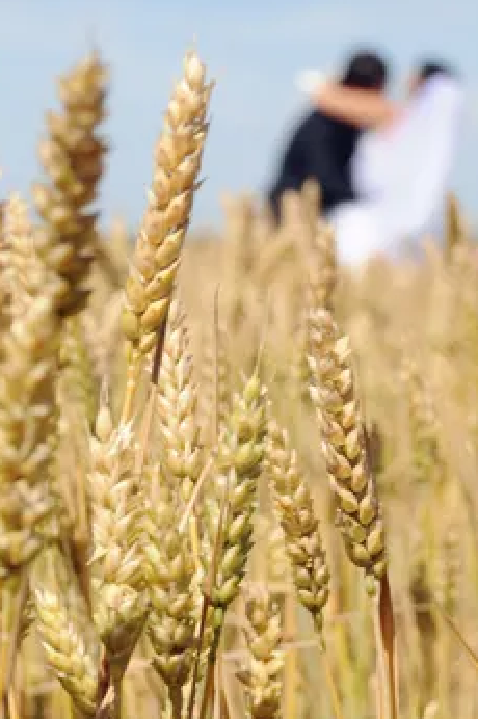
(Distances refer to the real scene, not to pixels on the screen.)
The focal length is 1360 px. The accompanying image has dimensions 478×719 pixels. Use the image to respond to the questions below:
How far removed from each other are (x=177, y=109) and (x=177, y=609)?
0.25m

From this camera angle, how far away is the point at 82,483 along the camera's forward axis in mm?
1083

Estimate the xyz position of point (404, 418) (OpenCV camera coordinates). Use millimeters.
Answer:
(247, 88, 2017)

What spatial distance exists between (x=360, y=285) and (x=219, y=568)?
3.13 m

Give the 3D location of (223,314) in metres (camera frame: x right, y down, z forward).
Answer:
(-0.02, -0.05, 1.68)

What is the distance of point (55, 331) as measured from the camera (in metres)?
0.49

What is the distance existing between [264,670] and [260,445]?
143mm

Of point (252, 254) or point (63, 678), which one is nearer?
point (63, 678)

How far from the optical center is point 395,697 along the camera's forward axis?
0.71 m

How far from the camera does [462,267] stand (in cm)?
185

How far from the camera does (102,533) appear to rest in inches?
24.7

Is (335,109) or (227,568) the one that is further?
(335,109)

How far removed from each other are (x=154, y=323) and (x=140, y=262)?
3 centimetres

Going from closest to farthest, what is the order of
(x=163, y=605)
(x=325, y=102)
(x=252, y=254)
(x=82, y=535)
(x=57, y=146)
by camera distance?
(x=57, y=146) < (x=163, y=605) < (x=82, y=535) < (x=252, y=254) < (x=325, y=102)

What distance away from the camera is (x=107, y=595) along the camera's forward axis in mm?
609

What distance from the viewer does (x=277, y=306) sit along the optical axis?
2.20 metres

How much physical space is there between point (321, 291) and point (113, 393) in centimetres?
78

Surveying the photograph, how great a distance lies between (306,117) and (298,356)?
8.96m

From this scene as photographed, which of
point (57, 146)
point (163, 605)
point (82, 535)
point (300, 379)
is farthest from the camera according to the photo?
point (300, 379)

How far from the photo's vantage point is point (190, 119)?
0.70 meters

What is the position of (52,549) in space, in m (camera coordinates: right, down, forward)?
(-0.16, 0.16, 1.16)

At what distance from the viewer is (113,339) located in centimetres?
152

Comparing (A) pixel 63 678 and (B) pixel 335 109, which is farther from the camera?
(B) pixel 335 109
